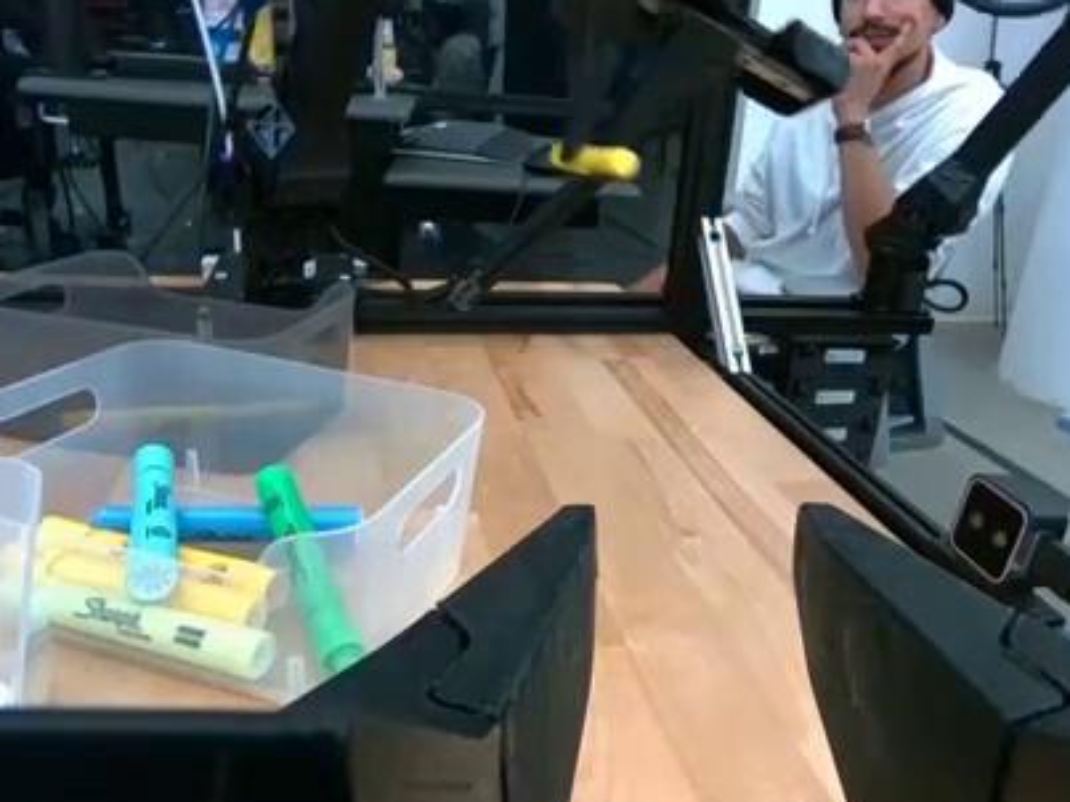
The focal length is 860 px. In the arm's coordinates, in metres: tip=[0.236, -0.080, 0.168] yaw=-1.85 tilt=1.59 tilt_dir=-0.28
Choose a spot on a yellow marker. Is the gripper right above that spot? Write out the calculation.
Yellow marker: at (65, 566)
Going straight down, the gripper lands: below the picture
Error right in the picture ≈ -0.229 m
Error up in the picture ≈ 0.218 m
Picture right, in the arm's axes = (cos(yaw), sin(yaw)) = (cos(-1.85), sin(-1.85)) = (-0.276, -0.961)
Picture up, in the arm's axes = (-sin(yaw), cos(yaw)) = (0.961, -0.276)
Move = error right × picture right + error up × picture up = -0.229 × (-0.276, -0.961) + 0.218 × (0.961, -0.276) = (0.273, 0.160) m
Goal = tip + move = (0.236, -0.080) + (0.273, 0.160) = (0.509, 0.080) m
Length of the move = √(0.273² + 0.160²) = 0.316 m
Lined up (within 0.02 m)? 0.316 ≥ 0.02, so no
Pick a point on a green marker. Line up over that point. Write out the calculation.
Green marker: at (335, 636)
Going straight down, the gripper lands: below the picture
Error right in the picture ≈ -0.105 m
Error up in the picture ≈ 0.186 m
Picture right, in the arm's axes = (cos(yaw), sin(yaw)) = (cos(-1.85), sin(-1.85)) = (-0.276, -0.961)
Picture up, in the arm's axes = (-sin(yaw), cos(yaw)) = (0.961, -0.276)
Move = error right × picture right + error up × picture up = -0.105 × (-0.276, -0.961) + 0.186 × (0.961, -0.276) = (0.208, 0.050) m
Goal = tip + move = (0.236, -0.080) + (0.208, 0.050) = (0.444, -0.030) m
Length of the move = √(0.208² + 0.050²) = 0.214 m
Lined up before moving (within 0.02 m)? 0.214 ≥ 0.02, so no
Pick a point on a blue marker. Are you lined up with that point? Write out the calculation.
Blue marker: at (152, 556)
Going straight down, the gripper lands: below the picture
Error right in the picture ≈ -0.185 m
Error up in the picture ≈ 0.206 m
Picture right, in the arm's axes = (cos(yaw), sin(yaw)) = (cos(-1.85), sin(-1.85)) = (-0.276, -0.961)
Picture up, in the arm's axes = (-sin(yaw), cos(yaw)) = (0.961, -0.276)
Move = error right × picture right + error up × picture up = -0.185 × (-0.276, -0.961) + 0.206 × (0.961, -0.276) = (0.249, 0.121) m
Goal = tip + move = (0.236, -0.080) + (0.249, 0.121) = (0.485, 0.041) m
Length of the move = √(0.249² + 0.121²) = 0.277 m
Lined up (within 0.02 m)? 0.277 ≥ 0.02, so no
